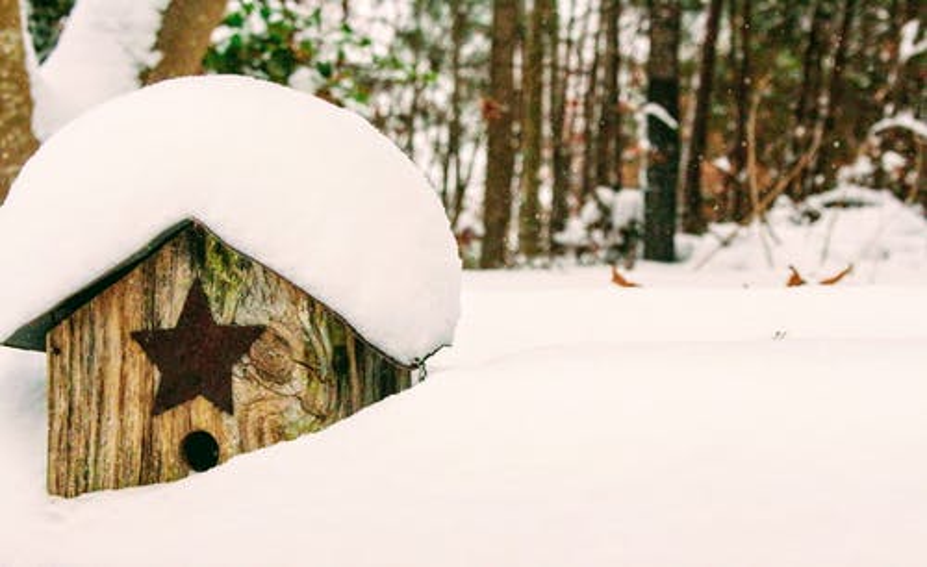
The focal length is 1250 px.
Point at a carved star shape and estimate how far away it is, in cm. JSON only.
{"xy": [195, 354], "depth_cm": 90.6}
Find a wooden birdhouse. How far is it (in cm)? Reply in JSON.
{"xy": [193, 365], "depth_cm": 90.7}
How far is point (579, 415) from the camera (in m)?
0.826
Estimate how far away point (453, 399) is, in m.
0.864
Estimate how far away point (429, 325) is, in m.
0.919
